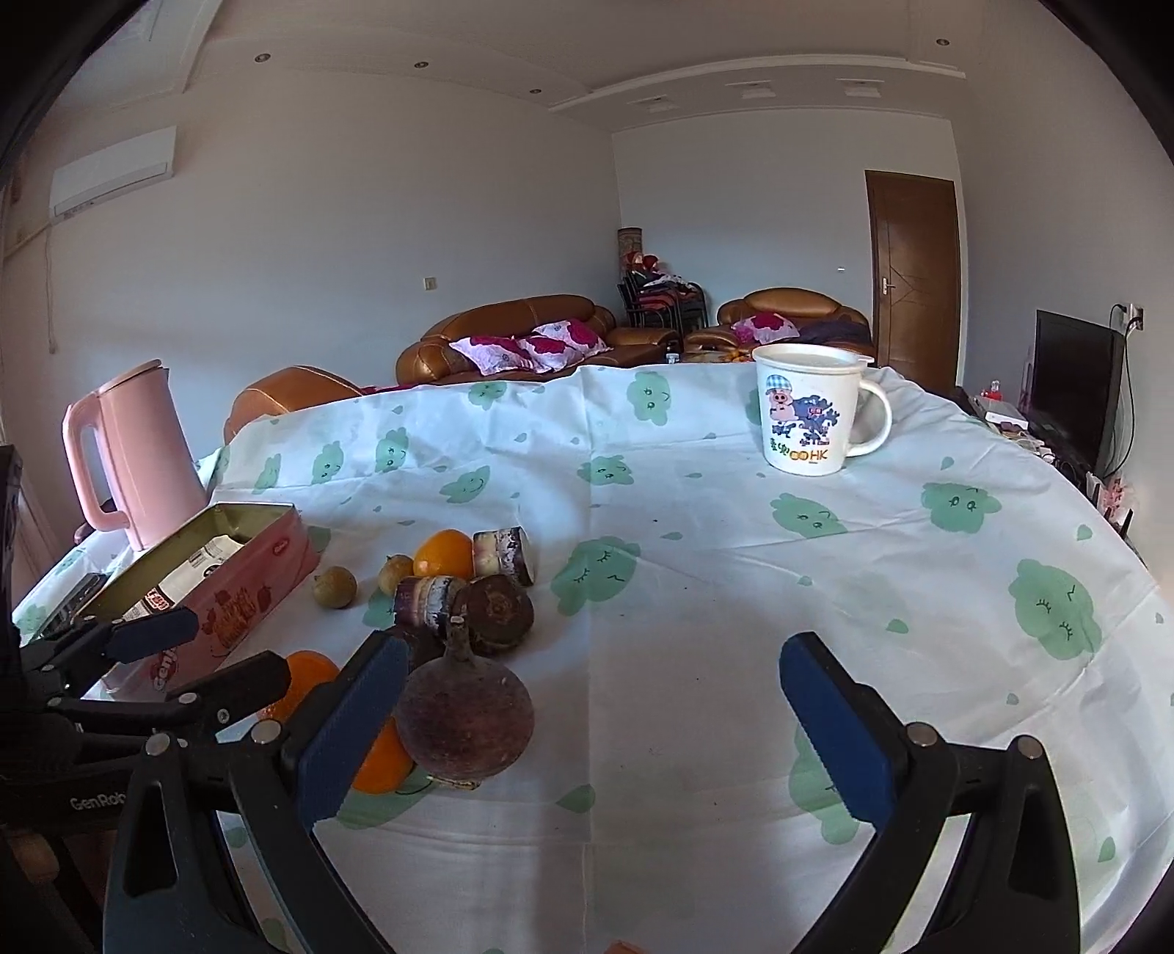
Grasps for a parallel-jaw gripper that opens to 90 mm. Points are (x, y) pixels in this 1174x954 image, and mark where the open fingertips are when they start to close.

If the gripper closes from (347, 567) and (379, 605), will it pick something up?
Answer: No

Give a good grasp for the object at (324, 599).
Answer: [[293, 604], [383, 575]]

